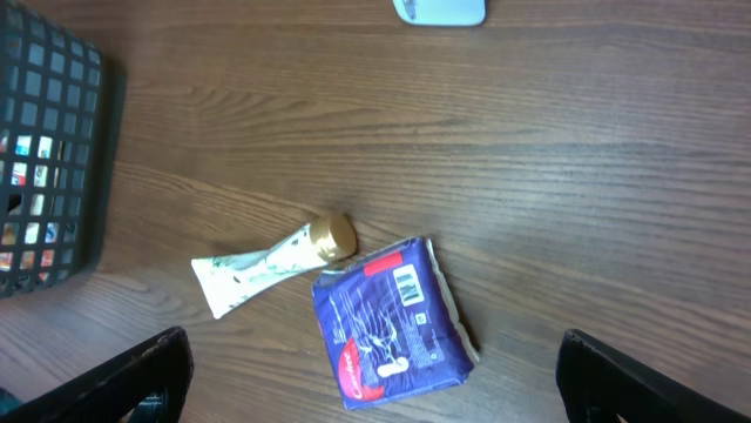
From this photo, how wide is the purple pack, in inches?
5.0
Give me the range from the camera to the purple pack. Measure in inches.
13.0
